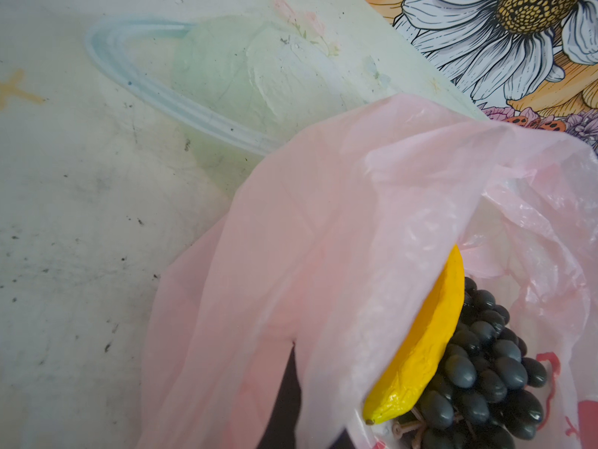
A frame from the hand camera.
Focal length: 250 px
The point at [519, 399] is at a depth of 6.4 inches.
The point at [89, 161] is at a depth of 5.2 inches.
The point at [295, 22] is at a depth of 9.9 inches.
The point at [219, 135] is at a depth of 6.8 inches.
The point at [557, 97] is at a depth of 17.9 inches.
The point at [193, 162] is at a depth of 6.2 inches.
